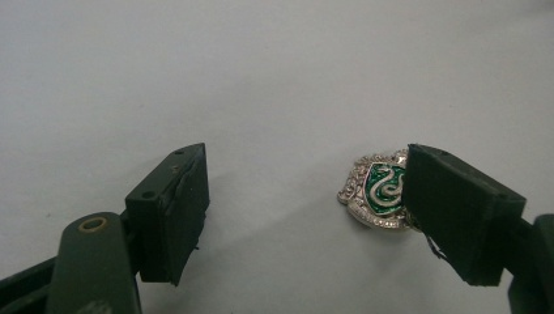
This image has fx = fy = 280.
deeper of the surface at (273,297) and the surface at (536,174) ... The surface at (536,174)
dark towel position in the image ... Dark towel not found
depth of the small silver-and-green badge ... 4 inches
